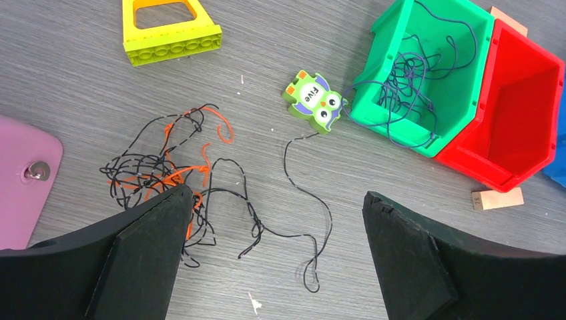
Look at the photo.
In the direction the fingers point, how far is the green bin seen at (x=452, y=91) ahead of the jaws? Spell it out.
twenty-one centimetres

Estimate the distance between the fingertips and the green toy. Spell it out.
twenty centimetres

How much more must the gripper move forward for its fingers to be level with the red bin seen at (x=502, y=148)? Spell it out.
eighteen centimetres

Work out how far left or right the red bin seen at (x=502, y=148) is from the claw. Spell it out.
thirty-one centimetres to the right

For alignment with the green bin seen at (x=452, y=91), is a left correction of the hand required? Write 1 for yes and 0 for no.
0

